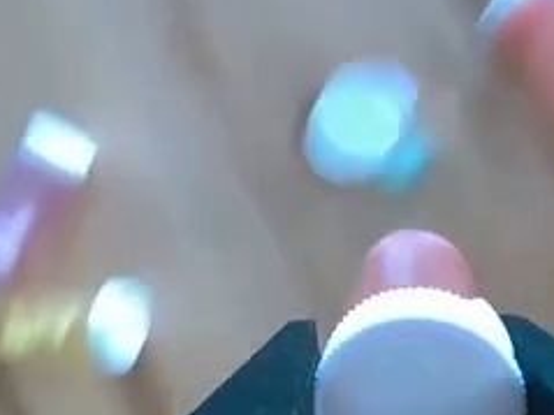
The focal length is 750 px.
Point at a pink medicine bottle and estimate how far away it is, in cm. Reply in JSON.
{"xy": [418, 392], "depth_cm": 8.9}
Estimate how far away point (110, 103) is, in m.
0.299
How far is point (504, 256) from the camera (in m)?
0.255
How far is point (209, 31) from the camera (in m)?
0.290
